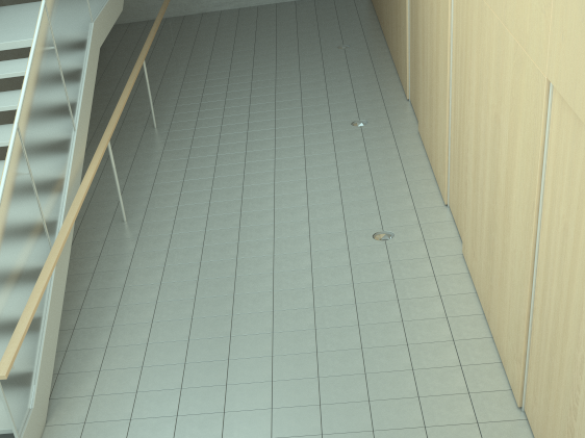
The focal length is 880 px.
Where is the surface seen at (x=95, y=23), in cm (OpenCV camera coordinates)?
(-192, -183, 907)

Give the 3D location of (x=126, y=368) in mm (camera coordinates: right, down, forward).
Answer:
(-1222, 1085, 6416)

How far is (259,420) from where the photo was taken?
5692 millimetres

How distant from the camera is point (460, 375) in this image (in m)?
5.97

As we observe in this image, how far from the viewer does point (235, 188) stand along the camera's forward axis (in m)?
9.31

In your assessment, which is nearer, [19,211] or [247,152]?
[19,211]

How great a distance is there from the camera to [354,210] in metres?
8.53

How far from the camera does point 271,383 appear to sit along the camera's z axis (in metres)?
6.07

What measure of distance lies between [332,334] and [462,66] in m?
2.33

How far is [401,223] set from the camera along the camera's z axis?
8.19 meters

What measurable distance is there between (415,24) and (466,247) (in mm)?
3665

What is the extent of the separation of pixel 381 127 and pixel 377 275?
11.2 ft

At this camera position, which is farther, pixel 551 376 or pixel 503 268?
pixel 503 268

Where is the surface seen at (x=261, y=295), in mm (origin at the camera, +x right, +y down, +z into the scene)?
(-246, 619, 7223)

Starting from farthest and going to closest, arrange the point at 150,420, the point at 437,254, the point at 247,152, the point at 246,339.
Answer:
the point at 247,152, the point at 437,254, the point at 246,339, the point at 150,420

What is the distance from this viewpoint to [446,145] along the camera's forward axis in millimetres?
8192

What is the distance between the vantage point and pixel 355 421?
220 inches

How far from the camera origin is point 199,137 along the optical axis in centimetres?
1081

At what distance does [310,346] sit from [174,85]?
7157 millimetres

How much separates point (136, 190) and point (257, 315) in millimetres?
3117

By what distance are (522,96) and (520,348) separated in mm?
1439

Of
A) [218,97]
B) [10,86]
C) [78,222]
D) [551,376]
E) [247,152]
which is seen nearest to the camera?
[551,376]

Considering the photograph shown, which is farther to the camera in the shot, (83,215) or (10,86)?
(10,86)
